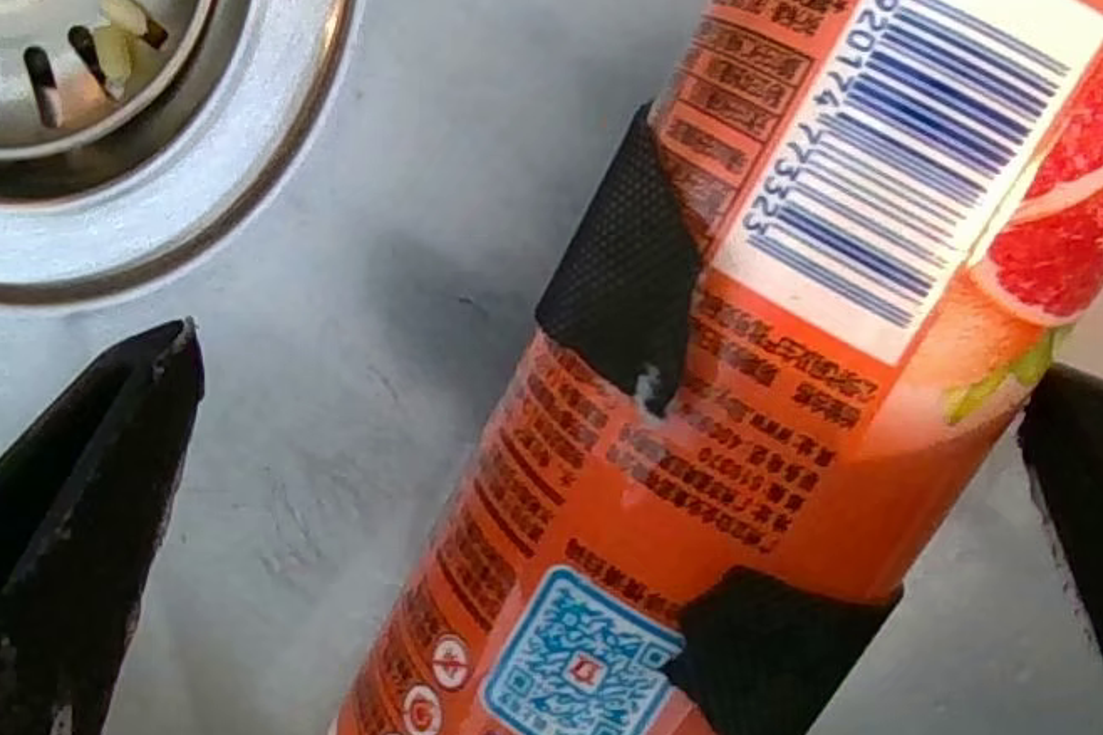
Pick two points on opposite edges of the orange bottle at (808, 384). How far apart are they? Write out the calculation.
Physical span ≈ 4.9 cm
Edge pixels: (579, 228), (963, 490)
Span in the image = √((963 − 579)² + (490 − 228)²) = 465 px
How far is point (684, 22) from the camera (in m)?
0.15
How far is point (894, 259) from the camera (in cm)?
9.9
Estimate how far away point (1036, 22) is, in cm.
9.3
